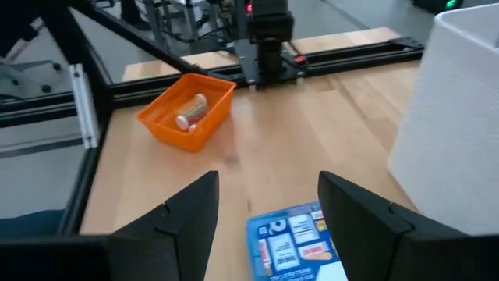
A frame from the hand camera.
What is the forward (approach-axis) distance from the jaw tips to the blue first-aid box at 293,254? Round it.
The fingertips would come level with the blue first-aid box at 293,254 after a forward move of 4 in.
What is the forward (approach-axis) distance from the jaw tips to the orange basket at 157,116? Round it.
The fingertips would come level with the orange basket at 157,116 after a forward move of 13 in.
What's the left-right and up-down distance between where the gripper is pointing and the blue first-aid box at 293,254? Round it.
To center the blue first-aid box at 293,254 on the tool axis, the gripper moves 1 in right and 6 in down.
Where does the orange basket at 157,116 sit, left or right, with respect to the gripper?
For alignment with the orange basket at 157,116, the direction of travel is left.
